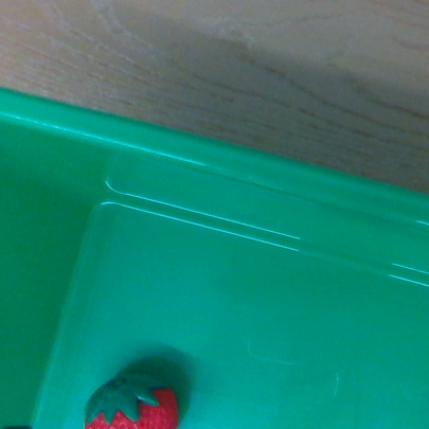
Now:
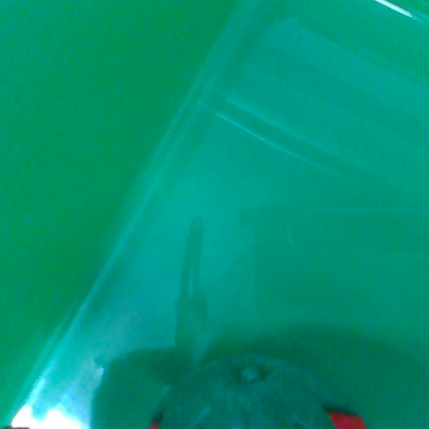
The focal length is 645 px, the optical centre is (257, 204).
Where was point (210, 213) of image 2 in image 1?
[97, 318]
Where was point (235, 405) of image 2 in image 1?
[111, 396]
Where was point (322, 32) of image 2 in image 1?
[127, 229]
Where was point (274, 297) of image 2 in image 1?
[133, 348]
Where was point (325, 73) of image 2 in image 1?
[132, 246]
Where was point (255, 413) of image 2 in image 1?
[119, 397]
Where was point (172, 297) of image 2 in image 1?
[89, 359]
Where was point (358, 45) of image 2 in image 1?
[143, 231]
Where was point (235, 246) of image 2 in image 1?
[111, 330]
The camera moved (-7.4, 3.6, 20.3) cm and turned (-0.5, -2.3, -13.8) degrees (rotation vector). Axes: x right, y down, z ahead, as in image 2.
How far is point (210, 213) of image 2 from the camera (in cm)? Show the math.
In image 1: (97, 318)
Lens distortion: small
With the camera's turn undone = (97, 318) rotated by (0.5, 2.3, 13.8) degrees = (103, 273)
Parallax in x = 103 − 210 = -107 px
Pixels from centre = 103 − 257 = -154 px
Depth = (focal length × move right − pixels from centre × move ahead) ÷ parallax = (645 × (-7.4) − (-154) × 20.3) ÷ (-107) = (-4773 − (-3126.2)) ÷ (-107) = -1646.8 ÷ (-107) = 15.4 cm
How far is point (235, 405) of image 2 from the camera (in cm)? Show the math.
In image 1: (111, 396)
Lens distortion: small
With the camera's turn undone = (111, 396) rotated by (0.5, 2.3, 13.8) degrees = (98, 351)
Parallax in x = 98 − 235 = -137 px
Pixels from centre = 98 − 257 = -159 px
Depth = (focal length × move right − pixels from centre × move ahead) ÷ parallax = (645 × (-7.4) − (-159) × 20.3) ÷ (-137) = (-4773 − (-3227.7)) ÷ (-137) = -1545.3 ÷ (-137) = 11.3 cm
